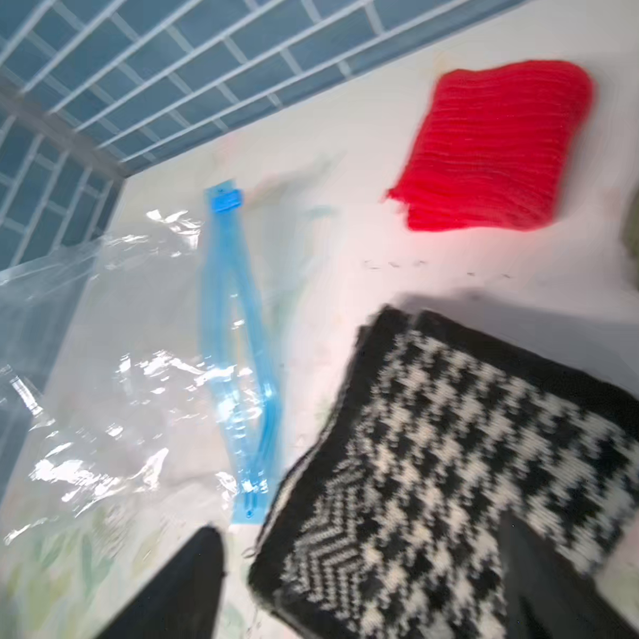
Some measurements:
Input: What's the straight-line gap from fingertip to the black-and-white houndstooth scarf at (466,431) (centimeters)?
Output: 12.7 centimeters
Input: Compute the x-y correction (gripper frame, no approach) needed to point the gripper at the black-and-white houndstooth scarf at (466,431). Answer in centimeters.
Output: right: 6.4 centimeters / down: 5.2 centimeters
